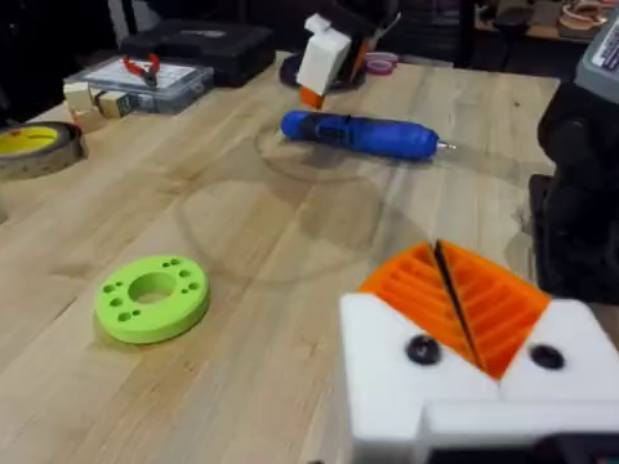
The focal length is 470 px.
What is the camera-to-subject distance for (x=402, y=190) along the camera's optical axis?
0.54 m

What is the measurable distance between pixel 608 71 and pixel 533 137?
0.32 m

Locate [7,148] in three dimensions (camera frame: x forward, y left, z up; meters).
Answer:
(0.598, 0.378, 0.104)

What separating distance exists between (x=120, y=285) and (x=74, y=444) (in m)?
0.13

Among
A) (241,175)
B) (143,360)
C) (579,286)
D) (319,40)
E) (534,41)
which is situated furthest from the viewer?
(534,41)

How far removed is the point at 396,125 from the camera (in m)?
0.58

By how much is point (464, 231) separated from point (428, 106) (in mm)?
327

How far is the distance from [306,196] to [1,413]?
1.100 ft

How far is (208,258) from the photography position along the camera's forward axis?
0.45 meters

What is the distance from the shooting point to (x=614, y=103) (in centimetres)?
35.0

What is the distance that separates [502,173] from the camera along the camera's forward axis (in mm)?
570

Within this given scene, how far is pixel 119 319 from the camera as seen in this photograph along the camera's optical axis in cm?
36.1

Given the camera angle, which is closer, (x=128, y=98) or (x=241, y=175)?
(x=241, y=175)

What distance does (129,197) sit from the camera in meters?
0.53

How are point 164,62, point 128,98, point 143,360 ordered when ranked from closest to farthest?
point 143,360 → point 128,98 → point 164,62

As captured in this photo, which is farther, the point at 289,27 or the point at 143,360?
the point at 289,27

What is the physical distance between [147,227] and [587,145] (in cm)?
40.8

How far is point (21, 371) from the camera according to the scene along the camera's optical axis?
345 mm

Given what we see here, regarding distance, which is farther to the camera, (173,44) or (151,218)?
(173,44)

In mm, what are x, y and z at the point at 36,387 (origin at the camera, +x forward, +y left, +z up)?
(334, 192, -109)

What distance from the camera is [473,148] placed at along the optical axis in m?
0.62

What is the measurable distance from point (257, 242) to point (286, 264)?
0.04 meters

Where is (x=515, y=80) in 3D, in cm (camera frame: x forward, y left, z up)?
(83.3, -36.8, 27.1)
